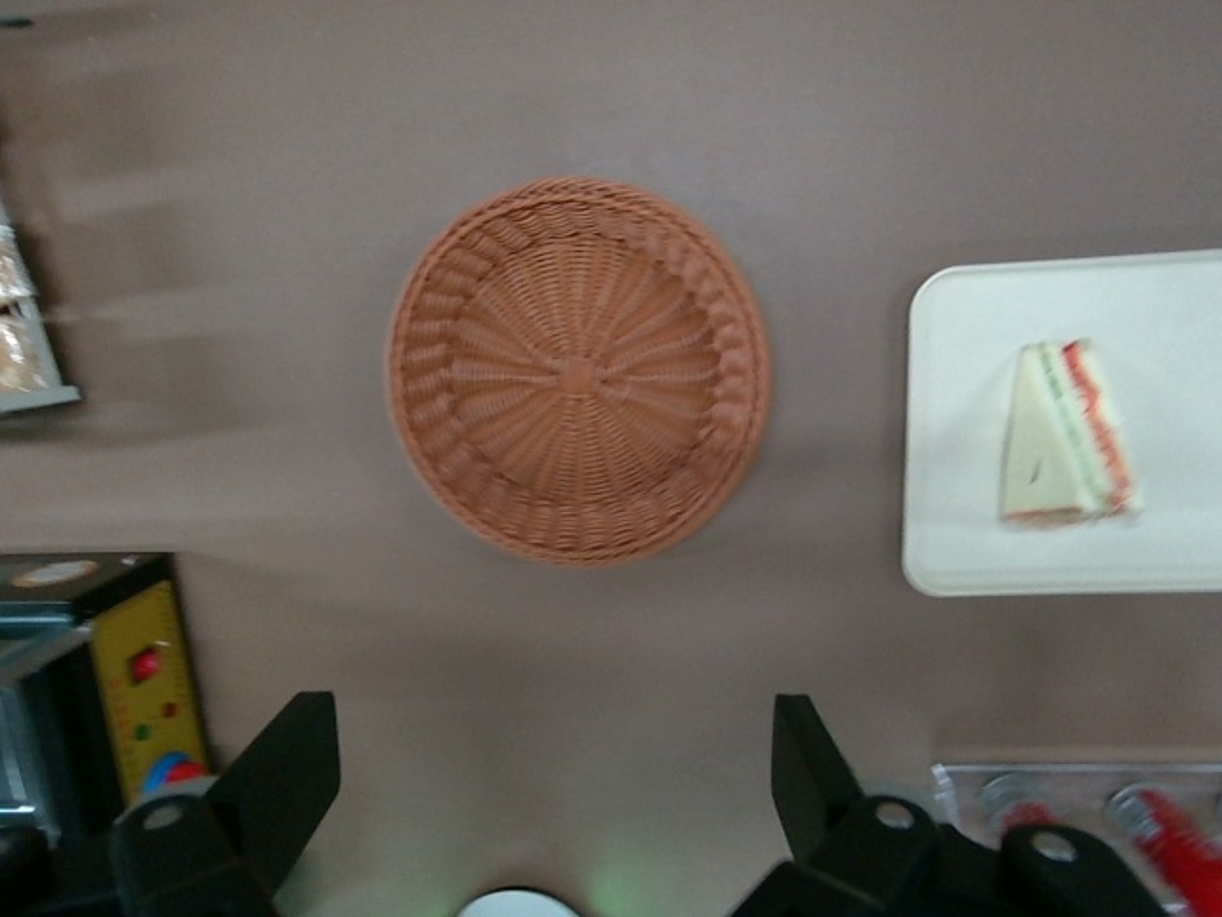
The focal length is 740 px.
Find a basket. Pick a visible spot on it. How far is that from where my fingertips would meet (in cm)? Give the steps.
Where the fingertips would meet: pixel (561, 705), depth: about 16.3 cm
Basket: pixel (579, 367), depth: about 60.0 cm
Ahead = object depth - fingertip depth = 60.0 - 16.3 = 43.7 cm
Right of the fingertips: about -1.8 cm
Down from the fingertips: about -13.4 cm
Total distance = sqrt(ahead^2 + right^2 + down^2) = sqrt(43.7^2 + (-1.8)^2 + (-13.4)^2) = 45.7 cm
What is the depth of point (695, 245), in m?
0.529
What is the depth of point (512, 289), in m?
0.592
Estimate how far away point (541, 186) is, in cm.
53.0
